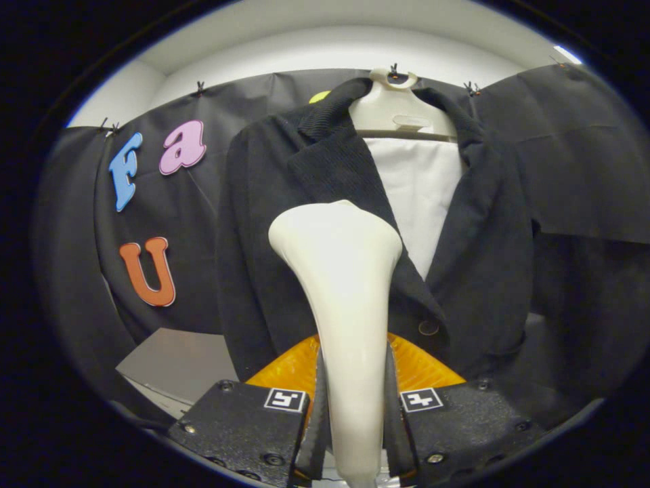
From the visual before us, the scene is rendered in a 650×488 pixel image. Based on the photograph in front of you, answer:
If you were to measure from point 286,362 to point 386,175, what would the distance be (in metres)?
0.20

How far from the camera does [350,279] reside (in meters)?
0.12

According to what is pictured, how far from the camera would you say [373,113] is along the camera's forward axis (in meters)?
0.21

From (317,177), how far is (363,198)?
4.4 cm

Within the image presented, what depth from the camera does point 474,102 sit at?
1.961 feet

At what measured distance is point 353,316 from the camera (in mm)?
109

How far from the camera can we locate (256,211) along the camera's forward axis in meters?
0.19

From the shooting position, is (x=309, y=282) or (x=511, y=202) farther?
(x=511, y=202)

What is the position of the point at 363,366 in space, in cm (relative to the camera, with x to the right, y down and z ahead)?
(1.8, 7.3, 9.5)

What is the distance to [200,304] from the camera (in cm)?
67.0

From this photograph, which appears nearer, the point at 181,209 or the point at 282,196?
the point at 282,196

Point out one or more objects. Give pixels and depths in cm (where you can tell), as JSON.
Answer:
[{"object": "jacket", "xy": [271, 181], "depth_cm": 19.0}, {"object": "white shirt", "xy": [419, 183], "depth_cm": 20.0}, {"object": "grey counter", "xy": [181, 362]}, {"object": "pale hanger", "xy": [401, 108]}, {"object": "steamer", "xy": [342, 285], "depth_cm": 11.6}, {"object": "button", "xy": [428, 327], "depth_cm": 18.0}]

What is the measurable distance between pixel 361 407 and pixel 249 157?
24.8cm

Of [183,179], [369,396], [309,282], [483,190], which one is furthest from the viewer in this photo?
[183,179]

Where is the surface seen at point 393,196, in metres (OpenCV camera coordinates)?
(0.065, -0.054, 0.200)

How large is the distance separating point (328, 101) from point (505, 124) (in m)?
0.83

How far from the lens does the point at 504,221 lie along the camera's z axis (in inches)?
7.31

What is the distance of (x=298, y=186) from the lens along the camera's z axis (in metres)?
0.18
